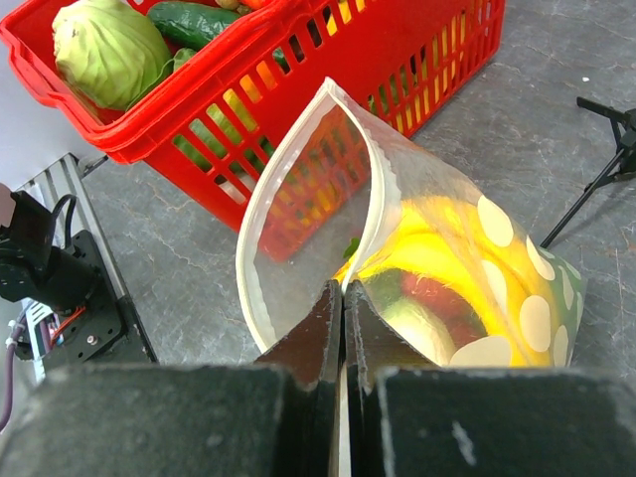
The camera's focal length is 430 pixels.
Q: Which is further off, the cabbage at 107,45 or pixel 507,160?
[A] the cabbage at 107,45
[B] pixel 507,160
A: [B]
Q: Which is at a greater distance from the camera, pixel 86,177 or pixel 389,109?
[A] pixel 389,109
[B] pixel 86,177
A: [B]
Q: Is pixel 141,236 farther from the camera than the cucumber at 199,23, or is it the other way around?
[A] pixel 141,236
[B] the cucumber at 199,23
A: [A]
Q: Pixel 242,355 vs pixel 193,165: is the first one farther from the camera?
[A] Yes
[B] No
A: [A]
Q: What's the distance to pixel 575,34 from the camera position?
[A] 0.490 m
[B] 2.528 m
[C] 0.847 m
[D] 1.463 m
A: [A]
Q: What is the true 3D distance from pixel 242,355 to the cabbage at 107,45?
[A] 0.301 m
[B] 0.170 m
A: [A]
